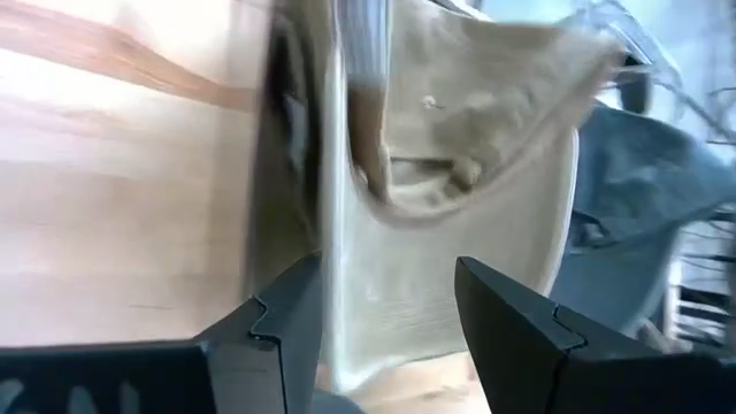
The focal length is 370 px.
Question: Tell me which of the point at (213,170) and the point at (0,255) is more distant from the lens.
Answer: The point at (213,170)

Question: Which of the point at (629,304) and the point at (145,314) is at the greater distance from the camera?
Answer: The point at (629,304)

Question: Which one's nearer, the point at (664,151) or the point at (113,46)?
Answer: The point at (113,46)

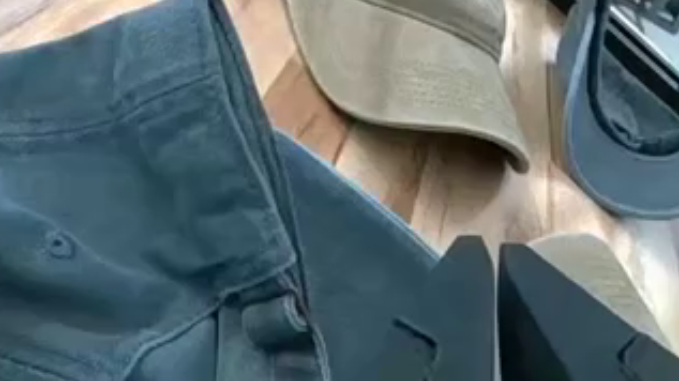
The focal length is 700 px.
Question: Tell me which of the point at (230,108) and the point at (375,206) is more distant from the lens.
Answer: The point at (375,206)

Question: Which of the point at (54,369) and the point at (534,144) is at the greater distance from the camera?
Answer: The point at (534,144)

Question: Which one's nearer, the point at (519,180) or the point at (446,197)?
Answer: The point at (446,197)

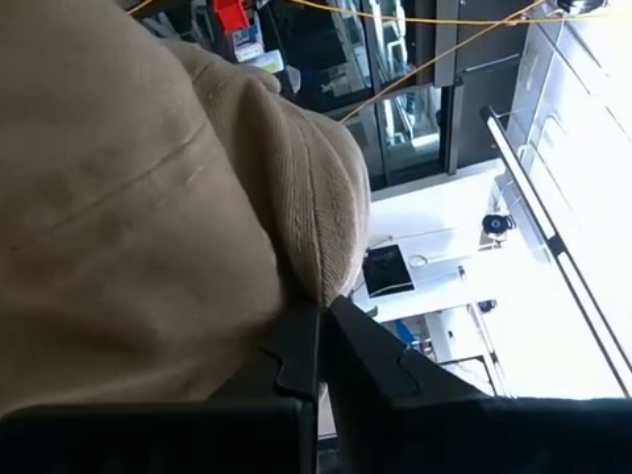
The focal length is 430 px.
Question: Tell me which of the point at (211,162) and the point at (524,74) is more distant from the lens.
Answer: The point at (524,74)

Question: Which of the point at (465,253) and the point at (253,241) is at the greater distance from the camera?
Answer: The point at (465,253)

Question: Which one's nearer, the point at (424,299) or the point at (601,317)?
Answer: The point at (601,317)

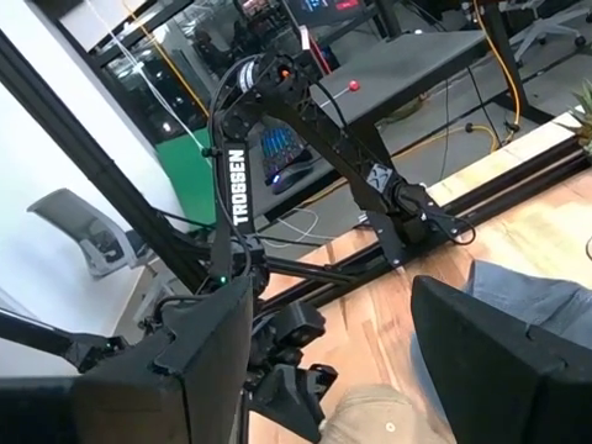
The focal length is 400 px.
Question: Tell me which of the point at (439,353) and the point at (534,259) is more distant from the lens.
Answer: The point at (534,259)

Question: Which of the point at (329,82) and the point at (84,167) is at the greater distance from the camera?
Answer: The point at (329,82)

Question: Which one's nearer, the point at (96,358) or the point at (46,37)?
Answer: The point at (96,358)

